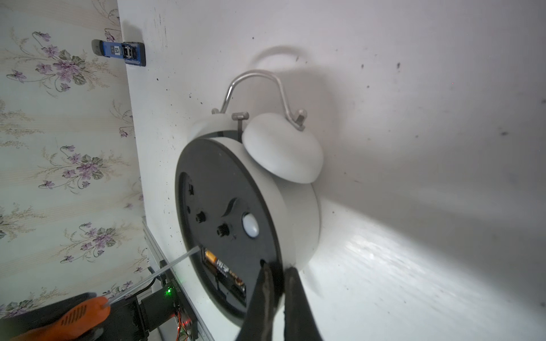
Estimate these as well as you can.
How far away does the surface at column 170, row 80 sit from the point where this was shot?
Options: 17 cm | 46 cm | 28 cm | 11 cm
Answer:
28 cm
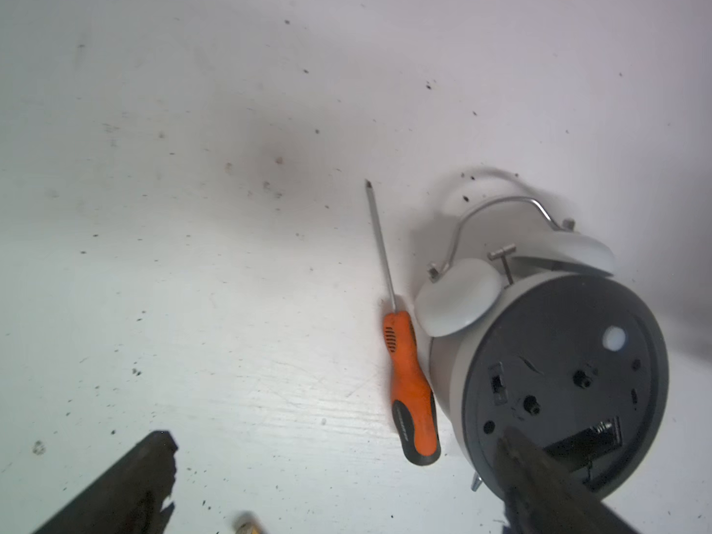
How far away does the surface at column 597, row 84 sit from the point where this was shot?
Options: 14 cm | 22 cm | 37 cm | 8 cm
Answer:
22 cm
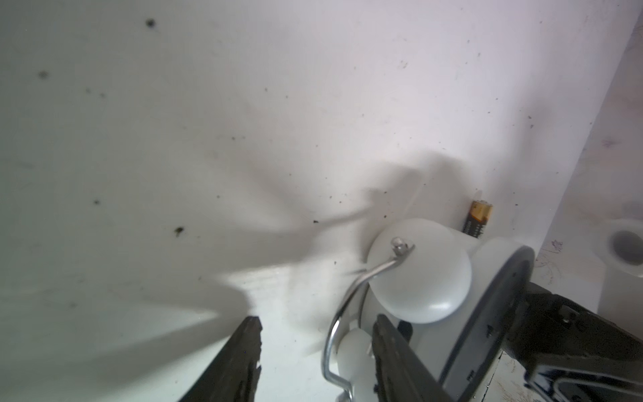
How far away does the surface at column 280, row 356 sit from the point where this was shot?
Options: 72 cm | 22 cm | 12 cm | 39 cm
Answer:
12 cm
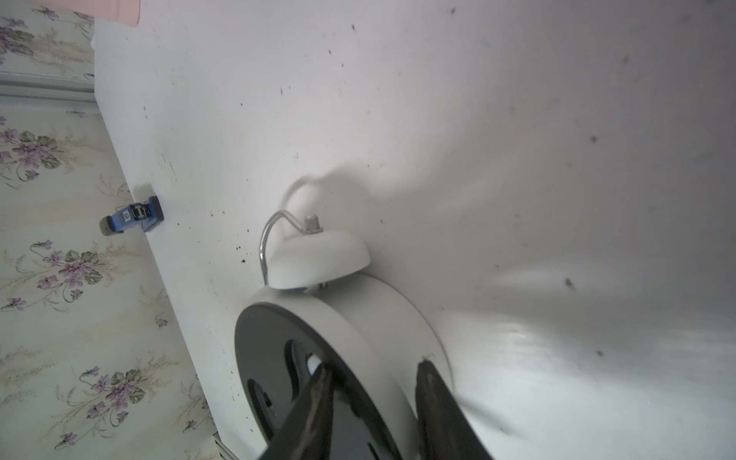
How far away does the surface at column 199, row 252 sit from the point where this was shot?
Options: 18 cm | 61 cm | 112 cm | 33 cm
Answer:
33 cm
